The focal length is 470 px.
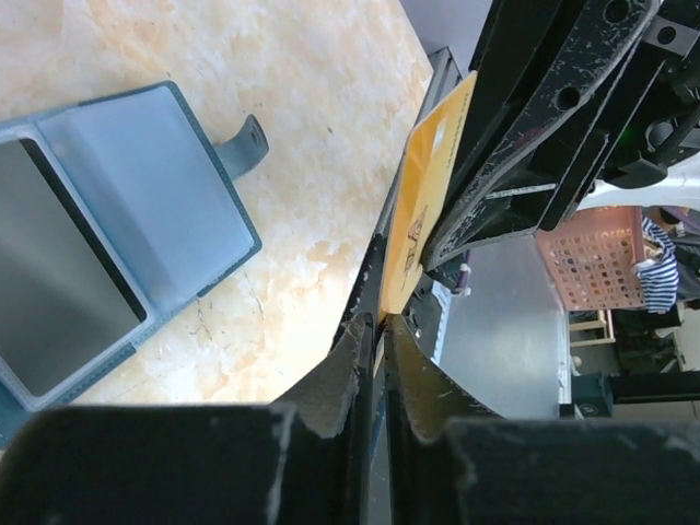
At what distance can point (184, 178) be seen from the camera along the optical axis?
244 millimetres

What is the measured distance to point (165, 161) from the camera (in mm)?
237

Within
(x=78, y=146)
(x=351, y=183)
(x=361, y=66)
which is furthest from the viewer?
(x=361, y=66)

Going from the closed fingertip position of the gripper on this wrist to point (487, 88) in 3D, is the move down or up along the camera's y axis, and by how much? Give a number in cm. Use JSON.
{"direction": "up", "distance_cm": 8.6}

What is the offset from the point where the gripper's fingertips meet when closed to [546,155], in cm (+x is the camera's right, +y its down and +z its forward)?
(7.4, -6.5, 4.7)

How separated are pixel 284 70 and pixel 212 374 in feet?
0.73

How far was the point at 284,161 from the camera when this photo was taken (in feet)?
1.07

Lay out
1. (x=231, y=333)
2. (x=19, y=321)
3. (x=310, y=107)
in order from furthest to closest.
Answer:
(x=310, y=107), (x=231, y=333), (x=19, y=321)

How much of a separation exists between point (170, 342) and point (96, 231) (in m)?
0.06

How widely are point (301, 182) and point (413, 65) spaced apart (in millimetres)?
296

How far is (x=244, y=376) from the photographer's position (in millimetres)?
261

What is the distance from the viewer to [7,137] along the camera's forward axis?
0.602ft

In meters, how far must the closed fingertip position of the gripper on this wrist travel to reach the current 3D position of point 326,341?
0.18

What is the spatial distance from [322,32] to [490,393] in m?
0.41

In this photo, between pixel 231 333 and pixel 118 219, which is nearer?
pixel 118 219

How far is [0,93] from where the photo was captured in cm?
19.3

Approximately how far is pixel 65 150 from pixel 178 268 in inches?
2.68

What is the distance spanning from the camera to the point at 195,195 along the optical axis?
247mm

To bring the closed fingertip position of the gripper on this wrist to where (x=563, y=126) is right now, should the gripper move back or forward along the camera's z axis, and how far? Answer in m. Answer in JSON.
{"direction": "forward", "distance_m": 0.038}

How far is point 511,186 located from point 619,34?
0.06 m

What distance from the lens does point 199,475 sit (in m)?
0.03

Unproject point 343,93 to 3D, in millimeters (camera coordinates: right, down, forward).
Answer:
(-5, -146, 408)

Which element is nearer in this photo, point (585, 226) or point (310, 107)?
point (310, 107)

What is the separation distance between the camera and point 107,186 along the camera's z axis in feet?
0.69

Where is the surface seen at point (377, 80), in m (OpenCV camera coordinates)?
(0.028, -0.180, 0.466)

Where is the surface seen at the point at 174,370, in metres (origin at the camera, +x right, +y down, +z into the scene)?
(-0.083, 0.051, 0.229)

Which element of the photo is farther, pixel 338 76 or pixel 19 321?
pixel 338 76
